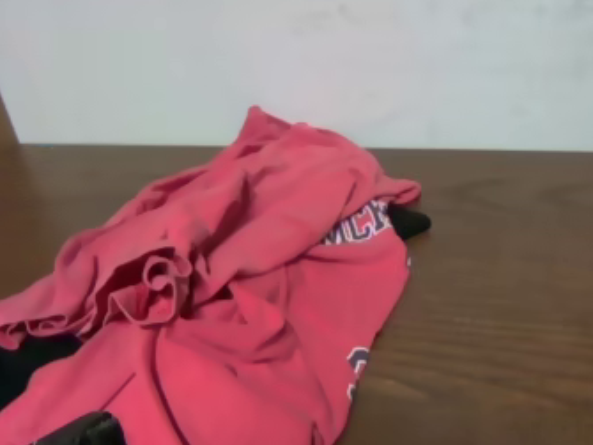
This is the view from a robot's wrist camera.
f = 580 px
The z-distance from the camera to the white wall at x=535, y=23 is 51.9 cm.
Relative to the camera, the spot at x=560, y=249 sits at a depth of 41.7 cm.
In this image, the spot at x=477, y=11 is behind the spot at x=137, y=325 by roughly 23.3 cm.
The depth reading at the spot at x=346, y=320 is 36.3 cm.
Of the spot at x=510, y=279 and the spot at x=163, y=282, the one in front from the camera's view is the spot at x=163, y=282.
